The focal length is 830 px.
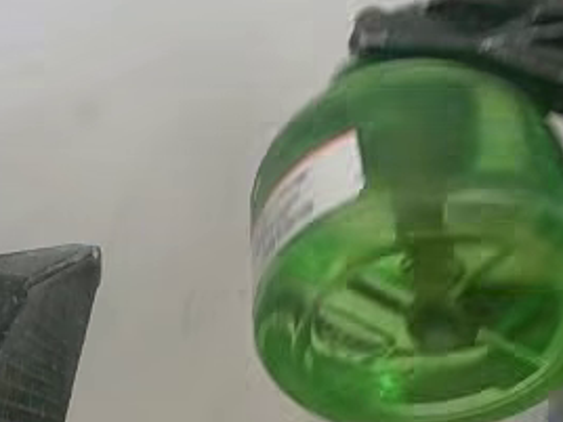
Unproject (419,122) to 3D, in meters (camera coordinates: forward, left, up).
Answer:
(0.106, -0.017, 0.011)

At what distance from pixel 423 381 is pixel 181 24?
0.170m

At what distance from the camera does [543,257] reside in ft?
0.329

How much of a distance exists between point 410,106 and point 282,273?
0.092ft

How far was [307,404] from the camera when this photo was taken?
0.114 m

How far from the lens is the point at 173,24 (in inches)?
9.92

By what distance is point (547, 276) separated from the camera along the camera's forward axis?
0.102 m

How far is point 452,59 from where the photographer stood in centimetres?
11.8

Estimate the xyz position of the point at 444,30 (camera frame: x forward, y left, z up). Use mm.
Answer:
(123, -24, 27)

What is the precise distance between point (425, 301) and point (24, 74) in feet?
0.469

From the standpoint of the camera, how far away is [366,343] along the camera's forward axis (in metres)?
0.110

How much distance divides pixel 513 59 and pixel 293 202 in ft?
0.130

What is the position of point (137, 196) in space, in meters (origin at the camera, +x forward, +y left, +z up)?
(0.247, 0.043, 0.004)

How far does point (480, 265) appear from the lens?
0.334ft

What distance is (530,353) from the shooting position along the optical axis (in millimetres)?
110

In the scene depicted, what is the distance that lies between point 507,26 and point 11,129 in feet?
0.441

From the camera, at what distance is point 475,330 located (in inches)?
4.30
